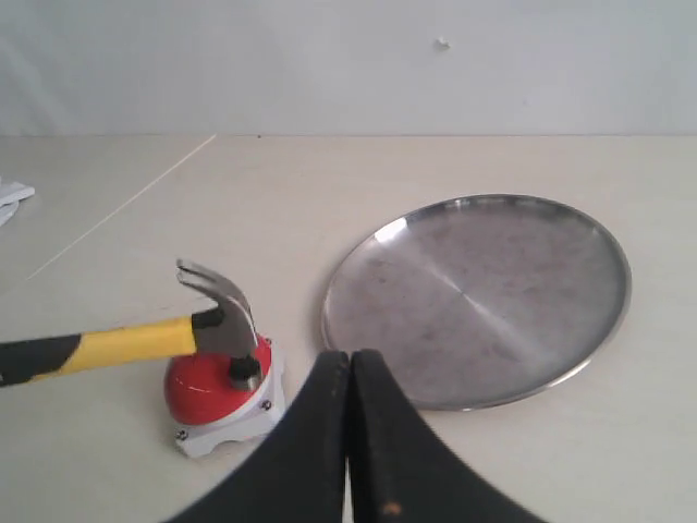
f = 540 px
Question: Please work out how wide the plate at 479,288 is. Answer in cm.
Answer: 25.6 cm.

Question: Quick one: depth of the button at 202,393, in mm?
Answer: 392 mm.

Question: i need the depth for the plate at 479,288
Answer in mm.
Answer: 465 mm.

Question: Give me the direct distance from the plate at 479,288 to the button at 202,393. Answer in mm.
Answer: 242 mm.

